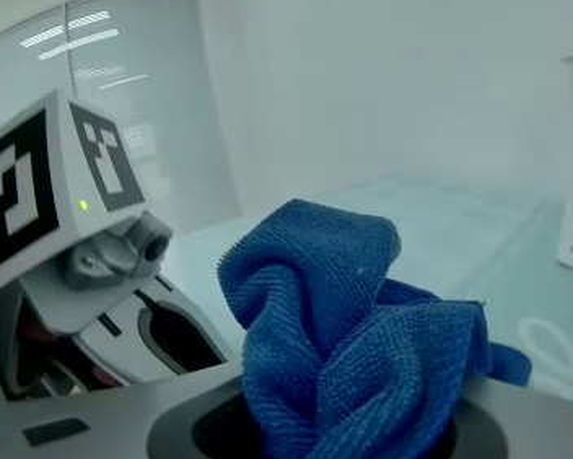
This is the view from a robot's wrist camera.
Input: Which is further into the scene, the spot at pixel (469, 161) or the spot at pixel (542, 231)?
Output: The spot at pixel (469, 161), it's more distant.
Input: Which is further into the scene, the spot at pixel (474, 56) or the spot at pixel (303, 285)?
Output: The spot at pixel (474, 56), it's more distant.
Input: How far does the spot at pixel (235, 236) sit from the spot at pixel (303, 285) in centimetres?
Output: About 35.6 cm, straight-line.
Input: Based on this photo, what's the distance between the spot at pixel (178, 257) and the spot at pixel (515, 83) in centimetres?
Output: Straight line: 65.1 cm.
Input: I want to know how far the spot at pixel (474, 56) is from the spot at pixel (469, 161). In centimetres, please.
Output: Roughly 21.7 cm in a straight line.
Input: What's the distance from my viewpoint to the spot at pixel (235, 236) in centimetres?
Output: That's 42.7 cm.
